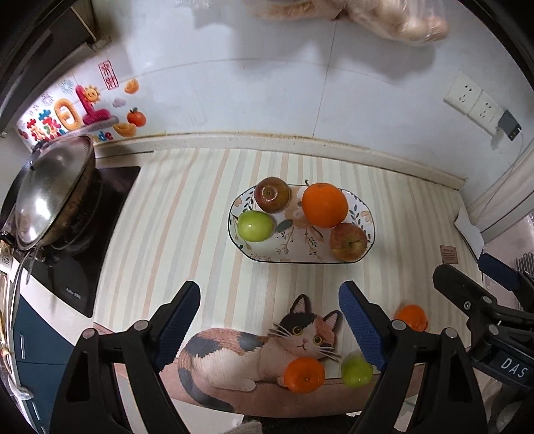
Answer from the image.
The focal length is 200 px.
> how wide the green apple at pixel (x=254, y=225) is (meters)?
0.059
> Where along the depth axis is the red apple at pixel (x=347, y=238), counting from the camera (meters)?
0.304
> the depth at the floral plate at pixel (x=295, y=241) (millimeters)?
367
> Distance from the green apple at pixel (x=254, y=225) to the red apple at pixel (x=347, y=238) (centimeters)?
14.9
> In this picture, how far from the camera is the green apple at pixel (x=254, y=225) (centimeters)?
32.4
